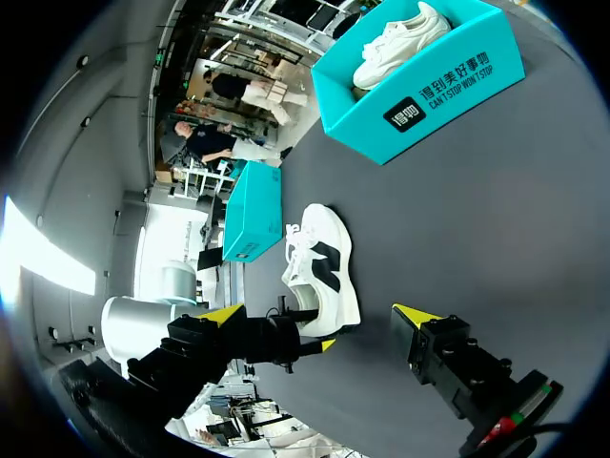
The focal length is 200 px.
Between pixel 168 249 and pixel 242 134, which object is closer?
pixel 242 134

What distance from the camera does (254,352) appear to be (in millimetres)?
234

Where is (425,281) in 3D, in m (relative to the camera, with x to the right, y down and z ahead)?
(0.161, 0.070, 0.269)

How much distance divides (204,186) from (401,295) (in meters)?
5.077

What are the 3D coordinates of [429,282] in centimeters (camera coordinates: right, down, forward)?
(16.5, 7.2, 26.4)

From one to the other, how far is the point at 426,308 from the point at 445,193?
0.583 ft

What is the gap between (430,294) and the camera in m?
0.259

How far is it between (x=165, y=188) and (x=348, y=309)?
5.568 m

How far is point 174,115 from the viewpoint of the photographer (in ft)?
6.913

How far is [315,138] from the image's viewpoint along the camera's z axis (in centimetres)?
58.8

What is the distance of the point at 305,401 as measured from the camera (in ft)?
1.494

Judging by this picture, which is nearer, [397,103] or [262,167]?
[397,103]

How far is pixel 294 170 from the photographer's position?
2.221ft

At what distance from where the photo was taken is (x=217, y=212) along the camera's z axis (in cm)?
346.9

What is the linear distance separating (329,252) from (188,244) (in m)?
4.405

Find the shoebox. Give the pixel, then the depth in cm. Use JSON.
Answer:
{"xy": [429, 104], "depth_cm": 21.9}

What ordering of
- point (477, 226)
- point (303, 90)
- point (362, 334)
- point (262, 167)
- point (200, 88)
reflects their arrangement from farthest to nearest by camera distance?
point (200, 88) → point (303, 90) → point (262, 167) → point (362, 334) → point (477, 226)

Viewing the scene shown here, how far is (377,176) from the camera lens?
37.1cm
